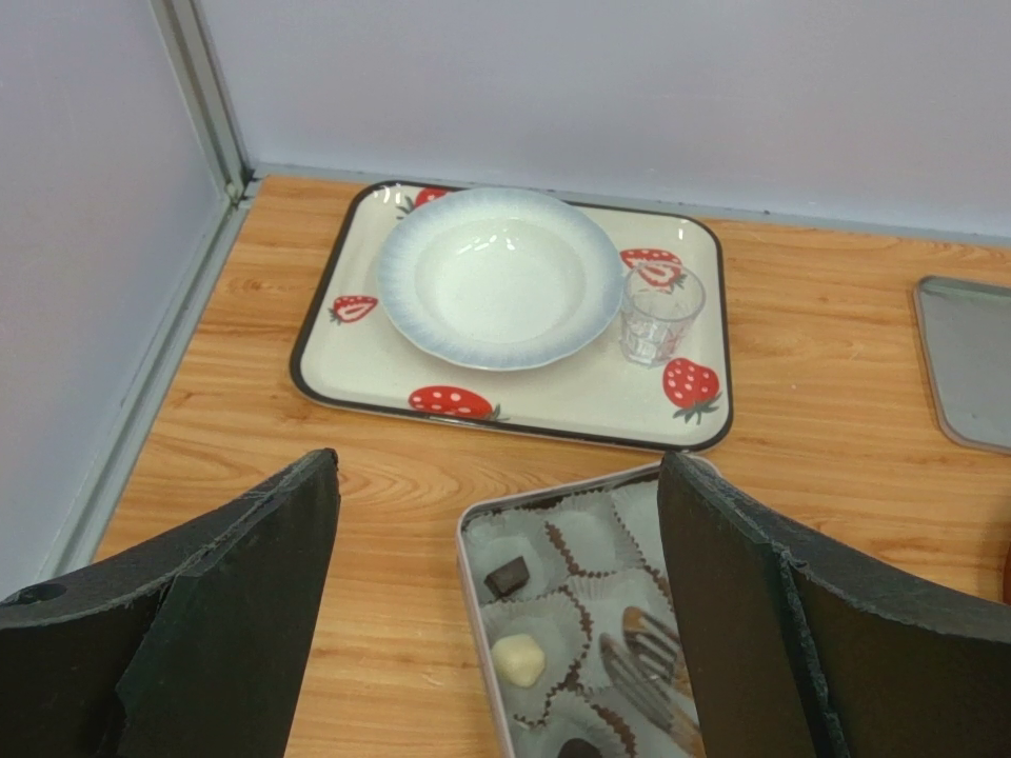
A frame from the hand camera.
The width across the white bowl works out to 20.7cm.
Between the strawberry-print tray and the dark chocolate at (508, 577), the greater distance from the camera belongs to the strawberry-print tray.
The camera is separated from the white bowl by 61.8cm.
